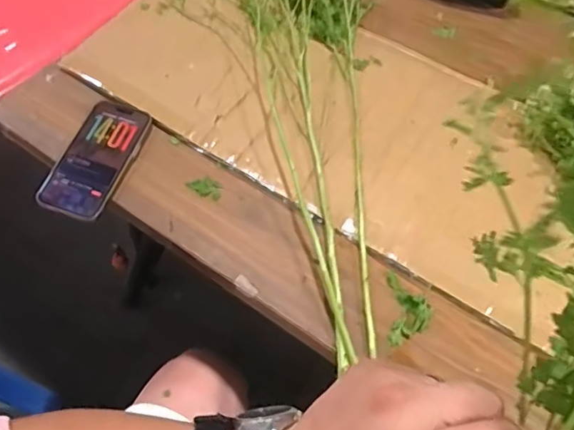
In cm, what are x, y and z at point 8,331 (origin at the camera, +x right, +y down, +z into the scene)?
(-78.2, 32.9, 144.0)

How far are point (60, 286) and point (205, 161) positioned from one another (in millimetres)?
999

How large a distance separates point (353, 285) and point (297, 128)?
0.21 meters

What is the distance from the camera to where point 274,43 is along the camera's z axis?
0.76m

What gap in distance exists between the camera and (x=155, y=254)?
1154mm

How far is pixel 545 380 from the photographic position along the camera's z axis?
0.29 m

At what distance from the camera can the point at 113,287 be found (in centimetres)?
151.1

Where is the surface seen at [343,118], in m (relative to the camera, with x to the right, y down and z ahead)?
(0.067, -0.120, 0.707)

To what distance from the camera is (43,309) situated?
1.47 m

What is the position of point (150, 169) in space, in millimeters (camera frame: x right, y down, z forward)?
(-164, -55, 641)

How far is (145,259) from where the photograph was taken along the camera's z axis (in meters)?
1.16

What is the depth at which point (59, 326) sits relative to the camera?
1.50 m

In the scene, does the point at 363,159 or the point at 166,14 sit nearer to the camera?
the point at 363,159

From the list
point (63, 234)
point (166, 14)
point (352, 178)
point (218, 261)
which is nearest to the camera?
point (218, 261)

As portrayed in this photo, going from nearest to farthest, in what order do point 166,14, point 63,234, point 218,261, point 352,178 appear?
point 218,261 → point 352,178 → point 166,14 → point 63,234

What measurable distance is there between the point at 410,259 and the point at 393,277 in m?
0.03

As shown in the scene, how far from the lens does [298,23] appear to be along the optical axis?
0.77m

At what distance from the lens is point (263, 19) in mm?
765

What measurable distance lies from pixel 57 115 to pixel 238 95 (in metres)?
0.23

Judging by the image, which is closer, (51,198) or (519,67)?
(51,198)

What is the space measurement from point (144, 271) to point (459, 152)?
29.71 inches

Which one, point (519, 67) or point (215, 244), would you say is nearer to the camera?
point (215, 244)

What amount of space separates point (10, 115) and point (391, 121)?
1.556 feet
